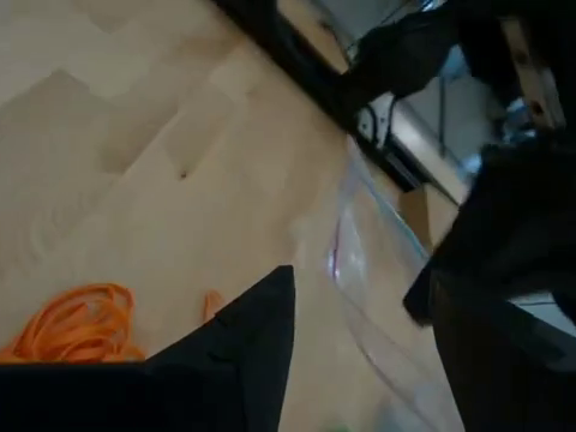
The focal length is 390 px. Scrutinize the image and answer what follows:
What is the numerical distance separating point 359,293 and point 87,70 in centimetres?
34.5

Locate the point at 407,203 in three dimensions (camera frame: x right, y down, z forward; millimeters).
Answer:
(180, -19, 569)

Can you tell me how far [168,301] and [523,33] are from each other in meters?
0.276

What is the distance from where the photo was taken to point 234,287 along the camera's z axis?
0.344 metres

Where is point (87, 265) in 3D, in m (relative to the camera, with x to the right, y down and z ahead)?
(-0.136, 0.034, 0.276)

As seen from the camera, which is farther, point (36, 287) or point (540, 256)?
point (36, 287)

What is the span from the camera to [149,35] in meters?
0.395

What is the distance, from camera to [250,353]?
2.60 inches

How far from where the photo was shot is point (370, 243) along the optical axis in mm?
497

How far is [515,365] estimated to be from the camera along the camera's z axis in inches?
2.34

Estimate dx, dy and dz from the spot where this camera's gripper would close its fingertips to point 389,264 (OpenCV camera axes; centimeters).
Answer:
(11.5, 4.6, 39.8)

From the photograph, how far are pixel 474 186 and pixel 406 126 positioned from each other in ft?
1.777

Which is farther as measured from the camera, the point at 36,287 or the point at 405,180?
the point at 405,180

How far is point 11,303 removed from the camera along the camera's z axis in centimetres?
24.3

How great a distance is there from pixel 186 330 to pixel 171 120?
191 millimetres

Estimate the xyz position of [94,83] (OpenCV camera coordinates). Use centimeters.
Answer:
(-16.0, -11.0, 33.5)

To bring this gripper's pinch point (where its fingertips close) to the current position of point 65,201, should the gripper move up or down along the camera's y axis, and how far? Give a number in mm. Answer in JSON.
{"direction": "up", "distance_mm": 29}

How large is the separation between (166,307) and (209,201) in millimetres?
106

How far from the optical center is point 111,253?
0.949ft

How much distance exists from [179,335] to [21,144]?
0.172 metres

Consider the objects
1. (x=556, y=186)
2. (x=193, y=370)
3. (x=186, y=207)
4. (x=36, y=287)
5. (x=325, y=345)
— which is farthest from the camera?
(x=325, y=345)

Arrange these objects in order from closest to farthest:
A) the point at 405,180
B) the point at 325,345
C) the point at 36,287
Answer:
the point at 36,287, the point at 325,345, the point at 405,180

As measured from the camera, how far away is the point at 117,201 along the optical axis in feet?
1.010

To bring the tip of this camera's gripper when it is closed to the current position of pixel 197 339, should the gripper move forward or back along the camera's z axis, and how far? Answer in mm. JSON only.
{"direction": "back", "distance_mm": 40}

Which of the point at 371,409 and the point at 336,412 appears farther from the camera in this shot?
the point at 371,409

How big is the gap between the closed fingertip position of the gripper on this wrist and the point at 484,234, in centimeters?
7.6

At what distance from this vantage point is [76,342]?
0.240 metres
